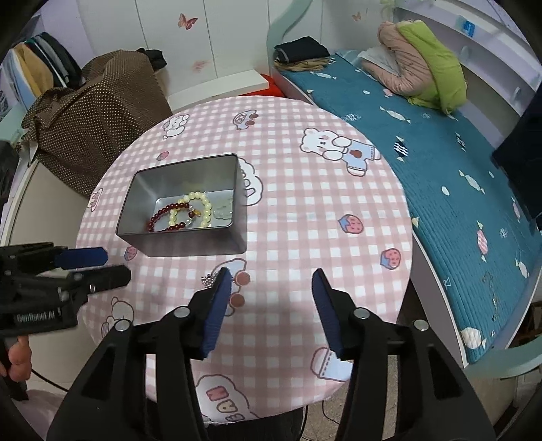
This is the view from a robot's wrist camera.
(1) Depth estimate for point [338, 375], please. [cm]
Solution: Its depth is about 16.5 cm.
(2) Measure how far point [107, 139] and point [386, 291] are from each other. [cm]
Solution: Best guess: 88.8 cm.
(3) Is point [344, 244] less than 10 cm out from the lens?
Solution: no
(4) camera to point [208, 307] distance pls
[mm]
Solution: 80 mm or so.
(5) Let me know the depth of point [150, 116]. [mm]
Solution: 721 mm from the camera.
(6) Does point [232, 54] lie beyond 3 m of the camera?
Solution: no
